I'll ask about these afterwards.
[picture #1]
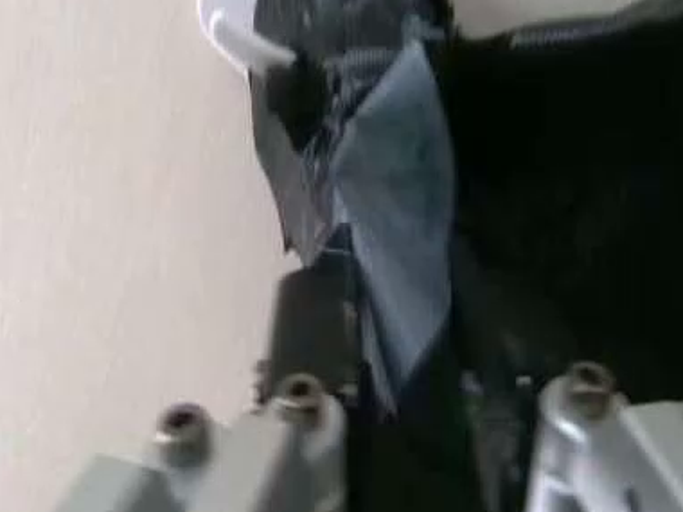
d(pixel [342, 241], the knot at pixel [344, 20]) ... 39 millimeters
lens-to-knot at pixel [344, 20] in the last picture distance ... 136 millimeters
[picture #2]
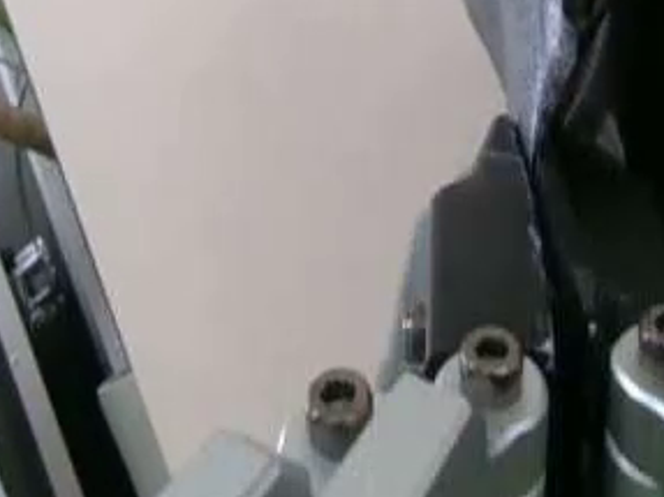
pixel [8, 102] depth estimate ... 1169 millimeters
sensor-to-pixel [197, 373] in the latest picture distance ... 669 millimeters
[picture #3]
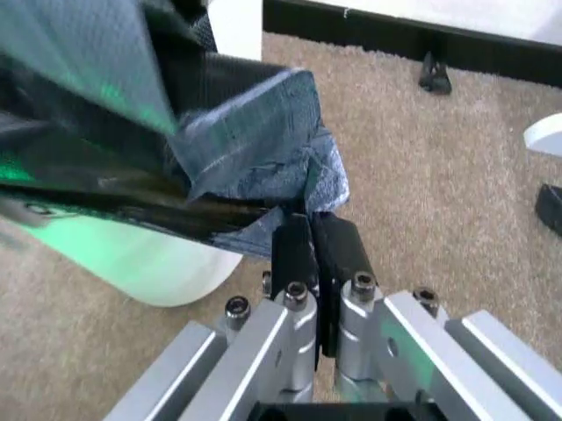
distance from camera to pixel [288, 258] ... 103 millimeters
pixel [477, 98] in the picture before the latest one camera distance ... 406 millimeters
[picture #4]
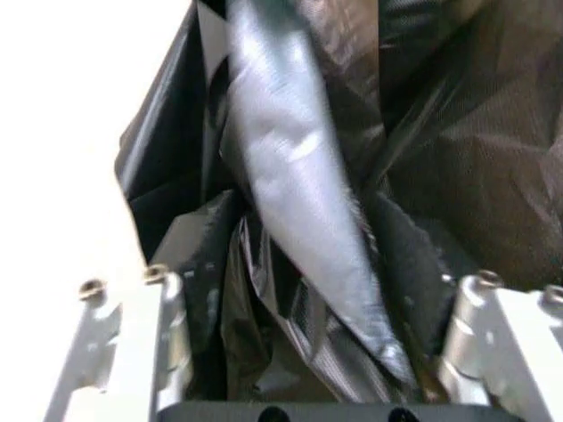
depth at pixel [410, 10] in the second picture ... 422 millimeters
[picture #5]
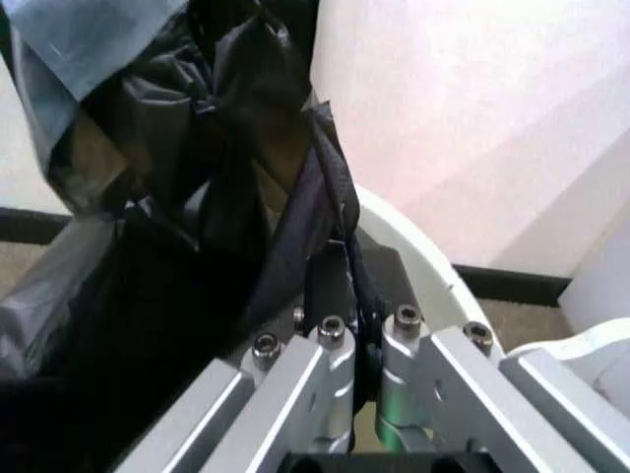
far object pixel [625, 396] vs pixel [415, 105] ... pixel [625, 396]
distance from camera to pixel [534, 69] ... 350 millimeters
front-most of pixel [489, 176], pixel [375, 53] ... pixel [375, 53]
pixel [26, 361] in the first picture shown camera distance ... 322 millimeters
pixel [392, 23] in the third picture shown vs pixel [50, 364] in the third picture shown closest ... pixel [50, 364] in the third picture shown
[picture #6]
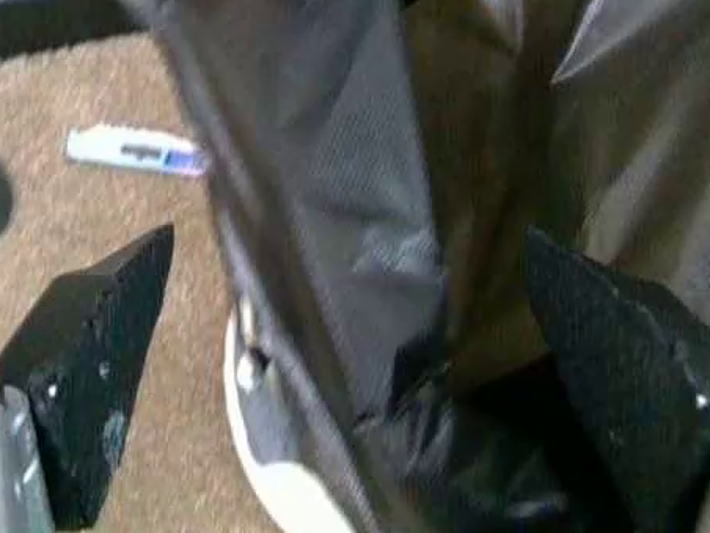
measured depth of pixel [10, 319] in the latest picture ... 329 millimeters
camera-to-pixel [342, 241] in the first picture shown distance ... 128 millimeters
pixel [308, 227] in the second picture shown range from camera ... 527 millimeters
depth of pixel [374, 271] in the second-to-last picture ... 112 millimeters
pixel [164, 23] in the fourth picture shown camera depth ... 254 millimeters
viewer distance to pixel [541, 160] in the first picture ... 147 millimeters
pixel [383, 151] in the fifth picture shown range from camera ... 408 millimeters
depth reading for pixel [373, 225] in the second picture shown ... 485 millimeters
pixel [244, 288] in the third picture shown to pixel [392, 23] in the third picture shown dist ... 397 millimeters
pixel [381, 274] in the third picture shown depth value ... 357 millimeters
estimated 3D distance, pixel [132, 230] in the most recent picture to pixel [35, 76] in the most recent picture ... 120 millimeters
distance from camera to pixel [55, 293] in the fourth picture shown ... 218 millimeters
